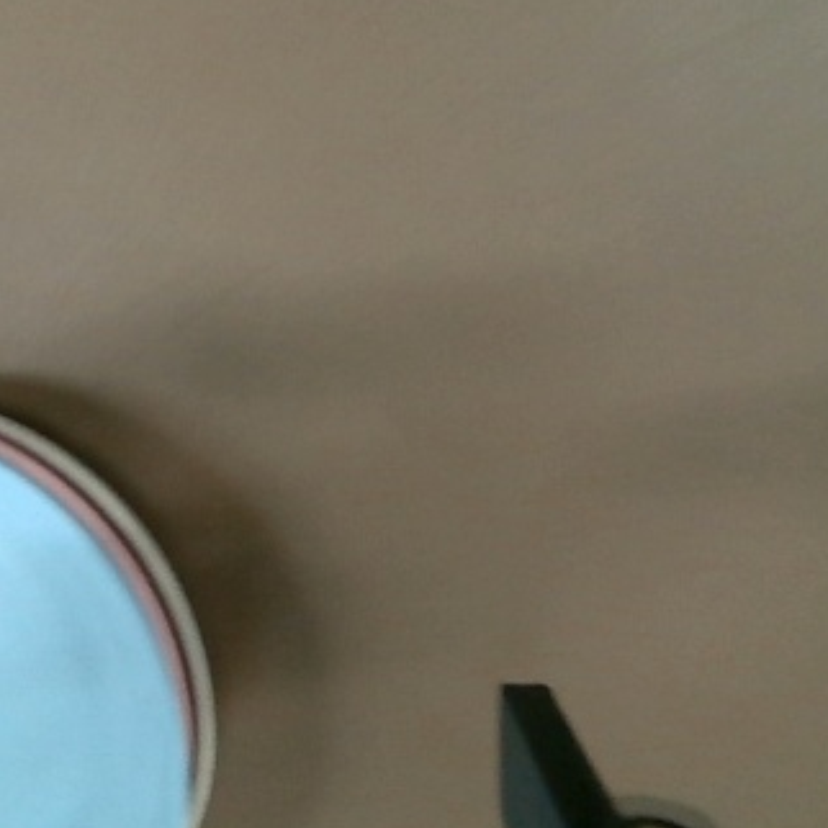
How far in front of the end effector tip, along its axis, is the cream-beige round plate at pixel (199, 677)?
Options: 2.0 cm | 3.8 cm | 7.0 cm | 13.1 cm
-> 13.1 cm
For alignment with the cream-beige round plate at pixel (199, 677), is a rightward move of the end effector required?
Options: Yes | No
-> No
